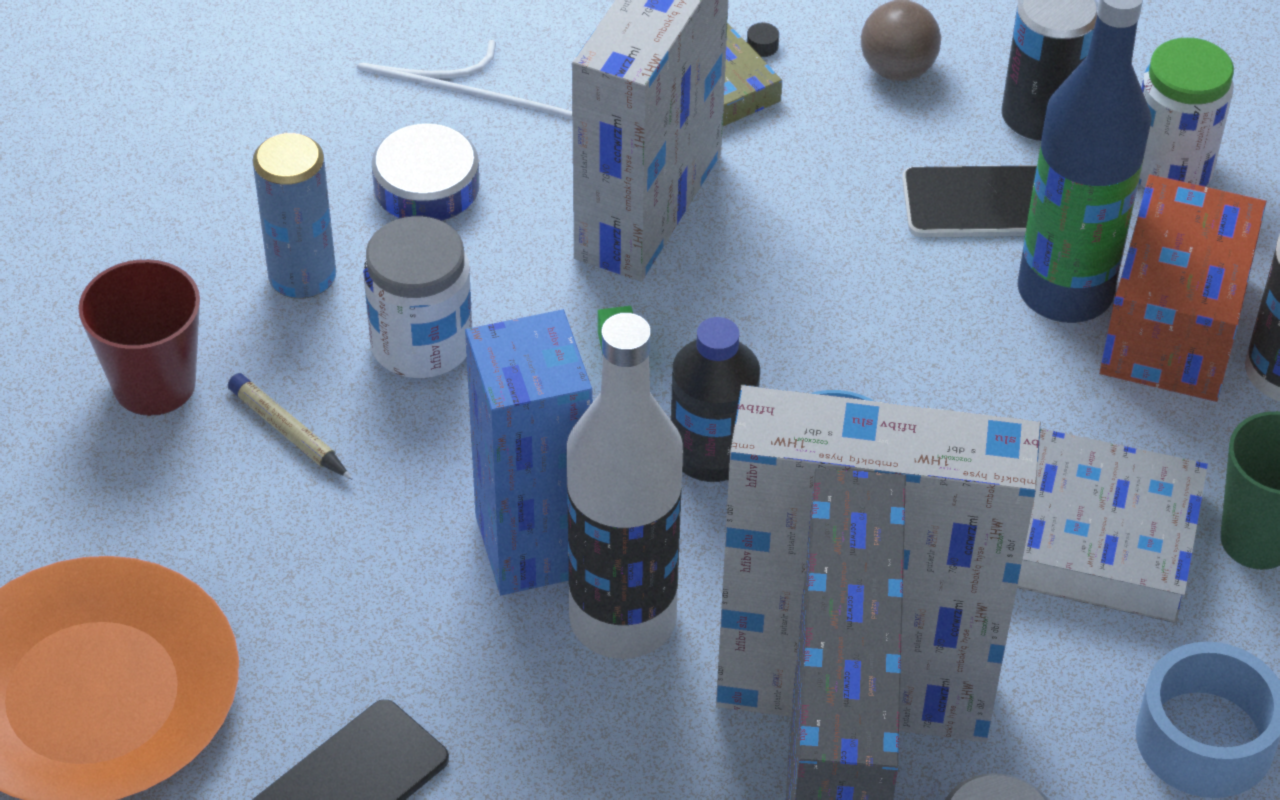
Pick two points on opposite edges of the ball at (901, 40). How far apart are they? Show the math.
True span ≈ 6.5 cm
Endpoints: (861, 40), (940, 40)
Span in the image = 940 − 861 = 79 px
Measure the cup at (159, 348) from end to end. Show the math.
True span ≈ 11.4 cm
Endpoints: (120, 263), (184, 403)
Span in the image = √((184 − 120)² + (403 − 263)²) = 154 px
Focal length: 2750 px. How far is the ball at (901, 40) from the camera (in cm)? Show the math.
Distance = focal length × true span / span in the image = 2750 × 6.5 / 79 = 226.3 cm
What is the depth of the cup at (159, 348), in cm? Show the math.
Distance = focal length × true span / span in the image = 2750 × 11.4 / 154 = 203.6 cm
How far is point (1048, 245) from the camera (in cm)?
207.2
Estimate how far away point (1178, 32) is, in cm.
234.0
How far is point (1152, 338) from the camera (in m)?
2.043
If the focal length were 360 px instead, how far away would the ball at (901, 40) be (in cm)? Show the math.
Distance = focal length × true span / span in the image = 360 × 6.5 / 79 = 29.6 cm
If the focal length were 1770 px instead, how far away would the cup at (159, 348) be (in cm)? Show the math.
Distance = focal length × true span / span in the image = 1770 × 11.4 / 154 = 131.0 cm
